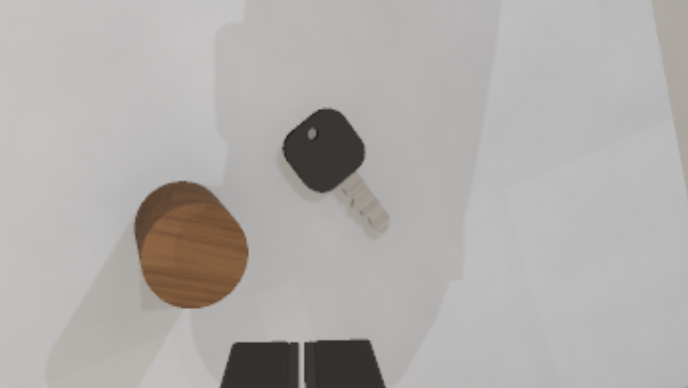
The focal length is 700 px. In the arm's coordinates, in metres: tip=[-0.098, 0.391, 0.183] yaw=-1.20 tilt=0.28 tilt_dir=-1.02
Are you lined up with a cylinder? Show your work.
Cylinder: at (189, 245)
Going straight down, the gripper lands at: (204, 227)
Error right in the image ≈ -0.004 m
Error up in the image ≈ -0.005 m
Image right, in the arm's axes = (cos(yaw), sin(yaw)) = (cos(-1.20), sin(-1.20)) = (0.362, -0.932)
Image up, in the arm's axes = (-sin(yaw), cos(yaw)) = (0.932, 0.362)
Move = error right * image right + error up * image up = -0.004 * (0.362, -0.932) + (-0.005) * (0.932, 0.362) = (-0.006, 0.002) m
Goal = tip + move = (-0.098, 0.391) + (-0.006, 0.002) = (-0.104, 0.393) m
Length of the move = sqrt((-0.006)^2 + 0.002^2) = 0.006 m
Lined up (within 0.02 m)? 0.006 < 0.02, so yes
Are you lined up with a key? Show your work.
Key: at (333, 162)
Going straight down, the gripper lands at: (204, 227)
Error right in the image ≈ 0.049 m
Error up in the image ≈ 0.010 m
Image right, in the arm's axes = (cos(yaw), sin(yaw)) = (cos(-1.20), sin(-1.20)) = (0.362, -0.932)
Image up, in the arm's axes = (-sin(yaw), cos(yaw)) = (0.932, 0.362)
Move = error right * image right + error up * image up = 0.049 * (0.362, -0.932) + 0.010 * (0.932, 0.362) = (0.027, -0.042) m
Goal = tip + move = (-0.098, 0.391) + (0.027, -0.042) = (-0.071, 0.349) m
Length of the move = sqrt(0.027^2 + (-0.042)^2) = 0.050 m
Lined up (within 0.02 m)? 0.050 >= 0.02, so no
